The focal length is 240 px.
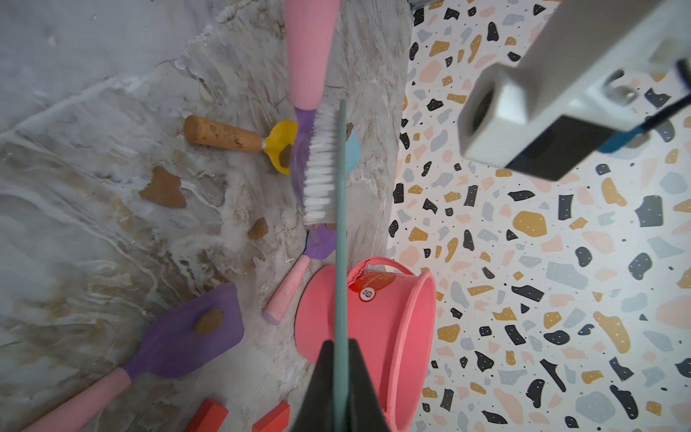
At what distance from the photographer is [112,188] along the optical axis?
0.623ft

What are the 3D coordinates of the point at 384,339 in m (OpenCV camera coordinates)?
(0.053, 0.142, 0.295)

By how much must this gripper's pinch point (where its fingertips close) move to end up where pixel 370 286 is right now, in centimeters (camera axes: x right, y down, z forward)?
(4.3, 4.7, 26.0)

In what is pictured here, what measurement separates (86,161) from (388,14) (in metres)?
0.620

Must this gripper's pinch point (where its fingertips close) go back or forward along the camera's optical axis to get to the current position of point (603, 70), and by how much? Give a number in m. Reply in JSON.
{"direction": "back", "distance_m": 0.023}

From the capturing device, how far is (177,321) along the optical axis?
0.753 ft

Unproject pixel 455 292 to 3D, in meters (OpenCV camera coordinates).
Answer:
(0.303, 0.193, 0.641)

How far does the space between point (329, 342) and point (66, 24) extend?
0.253 m

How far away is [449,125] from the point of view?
2.178 ft

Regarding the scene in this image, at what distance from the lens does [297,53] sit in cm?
10.5

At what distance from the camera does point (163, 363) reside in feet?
0.741

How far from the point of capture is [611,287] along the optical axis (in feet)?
1.615

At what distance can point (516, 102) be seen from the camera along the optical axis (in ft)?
0.299

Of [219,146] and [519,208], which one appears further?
[519,208]

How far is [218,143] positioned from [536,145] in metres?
0.238

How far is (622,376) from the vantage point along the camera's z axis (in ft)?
1.567

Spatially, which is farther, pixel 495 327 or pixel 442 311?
pixel 442 311

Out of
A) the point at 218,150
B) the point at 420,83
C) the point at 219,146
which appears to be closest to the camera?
the point at 219,146

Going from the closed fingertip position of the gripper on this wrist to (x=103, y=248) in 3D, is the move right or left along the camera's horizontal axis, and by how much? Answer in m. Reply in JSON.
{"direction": "left", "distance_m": 0.185}

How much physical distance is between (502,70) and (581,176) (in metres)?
0.621

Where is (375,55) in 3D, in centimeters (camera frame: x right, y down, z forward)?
(7.7, -32.0, 52.6)

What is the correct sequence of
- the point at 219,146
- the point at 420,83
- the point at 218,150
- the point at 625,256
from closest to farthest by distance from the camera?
the point at 219,146
the point at 218,150
the point at 625,256
the point at 420,83

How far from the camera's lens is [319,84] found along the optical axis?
0.390 feet

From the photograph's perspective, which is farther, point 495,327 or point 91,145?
point 495,327

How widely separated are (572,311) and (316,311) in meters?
0.557

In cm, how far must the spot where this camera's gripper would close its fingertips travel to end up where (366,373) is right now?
2.1
